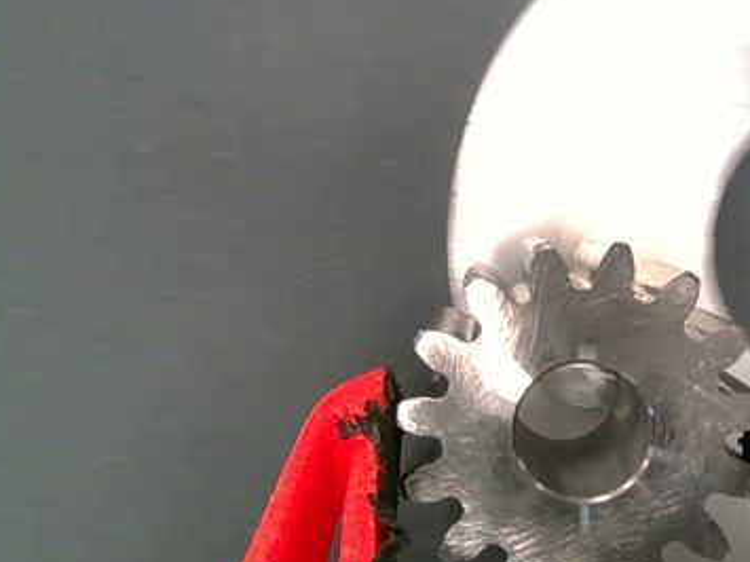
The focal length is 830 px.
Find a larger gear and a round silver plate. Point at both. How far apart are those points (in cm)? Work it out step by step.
Larger gear: at (588, 423), depth: about 9.3 cm
Round silver plate: at (666, 45), depth: about 14.6 cm
Offset in the image plane: about 5.7 cm
Depth offset = 14.6 - 9.3 = 5.3 cm
Total distance = sqrt(offset in the image plane^2 + depth offset^2) = sqrt(5.7^2 + 5.3^2) = 7.8 cm
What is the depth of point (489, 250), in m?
0.144
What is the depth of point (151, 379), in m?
0.145
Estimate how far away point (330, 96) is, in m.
0.147
